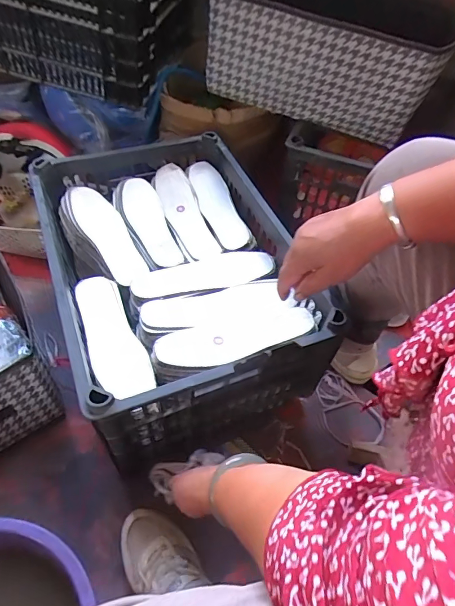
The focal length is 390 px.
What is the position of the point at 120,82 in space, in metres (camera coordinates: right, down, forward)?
(-0.216, -0.446, 0.800)

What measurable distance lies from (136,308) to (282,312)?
0.22 meters

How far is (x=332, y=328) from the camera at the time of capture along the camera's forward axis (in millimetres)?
502

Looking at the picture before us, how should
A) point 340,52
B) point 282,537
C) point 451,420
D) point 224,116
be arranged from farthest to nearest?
1. point 224,116
2. point 340,52
3. point 282,537
4. point 451,420

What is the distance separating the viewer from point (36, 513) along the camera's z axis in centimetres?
60.4

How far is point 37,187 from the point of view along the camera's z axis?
66.5 centimetres

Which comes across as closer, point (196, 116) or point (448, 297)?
point (448, 297)

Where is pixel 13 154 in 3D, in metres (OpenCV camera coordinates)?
(-0.545, -0.379, 1.006)

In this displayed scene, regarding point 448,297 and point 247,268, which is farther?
point 247,268

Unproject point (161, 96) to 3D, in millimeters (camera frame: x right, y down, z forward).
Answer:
(-144, -450, 862)

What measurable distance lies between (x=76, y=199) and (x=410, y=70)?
62.2 centimetres

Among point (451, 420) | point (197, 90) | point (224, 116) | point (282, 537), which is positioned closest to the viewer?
point (451, 420)

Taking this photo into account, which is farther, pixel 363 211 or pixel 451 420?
pixel 363 211

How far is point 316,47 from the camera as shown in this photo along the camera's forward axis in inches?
27.50

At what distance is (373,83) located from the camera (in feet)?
2.32

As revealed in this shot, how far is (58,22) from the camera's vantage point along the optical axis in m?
0.76

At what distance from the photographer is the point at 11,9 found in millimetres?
760

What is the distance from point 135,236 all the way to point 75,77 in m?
0.48

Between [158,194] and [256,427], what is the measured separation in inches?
18.37

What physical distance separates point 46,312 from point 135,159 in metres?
0.35

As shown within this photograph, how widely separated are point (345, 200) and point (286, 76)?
0.908ft

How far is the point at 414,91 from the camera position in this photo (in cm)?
70.2

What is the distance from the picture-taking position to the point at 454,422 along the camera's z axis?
0.589 feet
